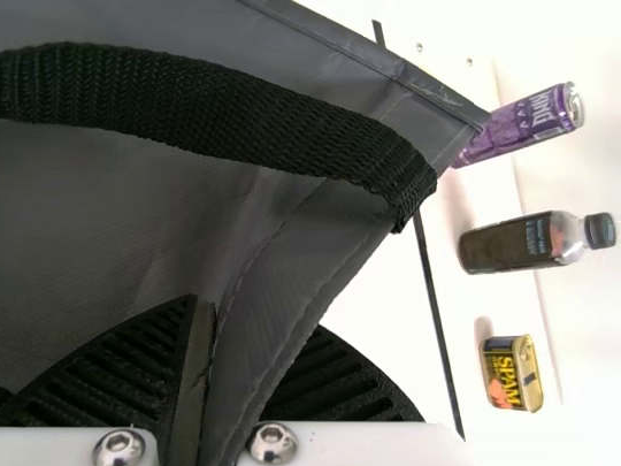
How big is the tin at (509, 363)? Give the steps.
Real span ≈ 9.3 cm
Edge pixels: (505, 337), (517, 410)
Span in pixels = √((517 - 505)² + (410 - 337)²) = 74 px
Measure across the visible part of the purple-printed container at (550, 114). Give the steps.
Real span ≈ 5.3 cm
Edge pixels: (507, 106), (521, 148)
Span in pixels = √((521 - 507)² + (148 - 106)²) = 44 px
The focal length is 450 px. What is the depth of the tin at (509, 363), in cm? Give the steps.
Depth = focal length · real span / span in pixels = 450 · 9.3 / 74 = 56.6 cm
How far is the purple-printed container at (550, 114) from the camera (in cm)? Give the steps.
Depth = focal length · real span / span in pixels = 450 · 5.3 / 44 = 54.2 cm
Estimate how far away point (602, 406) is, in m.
0.68
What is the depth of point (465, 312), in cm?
58.9
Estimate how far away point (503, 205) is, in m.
0.68
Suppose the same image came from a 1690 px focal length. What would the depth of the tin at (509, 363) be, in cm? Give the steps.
Depth = focal length · real span / span in pixels = 1690 · 9.3 / 74 = 212.4 cm
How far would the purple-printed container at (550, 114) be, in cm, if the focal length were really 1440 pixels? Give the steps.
Depth = focal length · real span / span in pixels = 1440 · 5.3 / 44 = 173.5 cm
